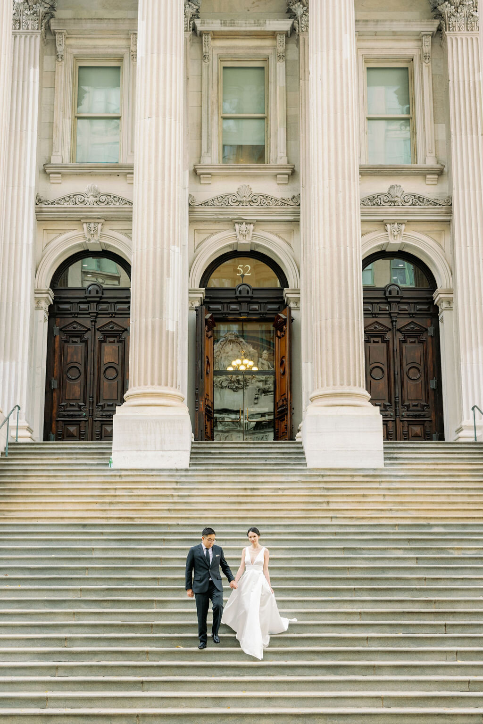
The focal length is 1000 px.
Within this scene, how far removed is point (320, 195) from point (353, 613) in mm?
9416

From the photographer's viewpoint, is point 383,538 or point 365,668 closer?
point 365,668

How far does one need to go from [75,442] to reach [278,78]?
10273mm

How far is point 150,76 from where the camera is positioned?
62.6 feet

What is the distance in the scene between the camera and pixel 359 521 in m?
15.1

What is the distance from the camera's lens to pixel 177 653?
10.8 m

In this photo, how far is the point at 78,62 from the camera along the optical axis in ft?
79.0

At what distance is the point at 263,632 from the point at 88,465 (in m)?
7.00

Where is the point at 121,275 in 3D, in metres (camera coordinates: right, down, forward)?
(-2.84, -2.04, 23.64)

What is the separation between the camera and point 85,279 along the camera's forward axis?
77.4 feet

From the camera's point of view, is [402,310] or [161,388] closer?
[161,388]

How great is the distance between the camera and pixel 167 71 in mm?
19094

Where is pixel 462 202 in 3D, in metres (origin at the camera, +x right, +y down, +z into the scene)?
(4.99, -3.62, 22.59)

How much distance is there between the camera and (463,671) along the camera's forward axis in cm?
1052

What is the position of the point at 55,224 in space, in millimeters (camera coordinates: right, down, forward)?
(-4304, -3183, 23156)

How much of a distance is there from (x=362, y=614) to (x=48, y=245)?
14.0 m

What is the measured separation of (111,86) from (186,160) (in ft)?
10.0

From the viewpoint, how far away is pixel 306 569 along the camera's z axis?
12.9m

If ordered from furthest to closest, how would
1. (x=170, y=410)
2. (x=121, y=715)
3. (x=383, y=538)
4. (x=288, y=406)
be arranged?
1. (x=288, y=406)
2. (x=170, y=410)
3. (x=383, y=538)
4. (x=121, y=715)

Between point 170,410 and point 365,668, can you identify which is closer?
point 365,668

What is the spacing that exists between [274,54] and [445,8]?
162 inches

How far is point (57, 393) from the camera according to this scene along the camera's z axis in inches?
899

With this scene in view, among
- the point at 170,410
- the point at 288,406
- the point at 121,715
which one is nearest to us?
the point at 121,715
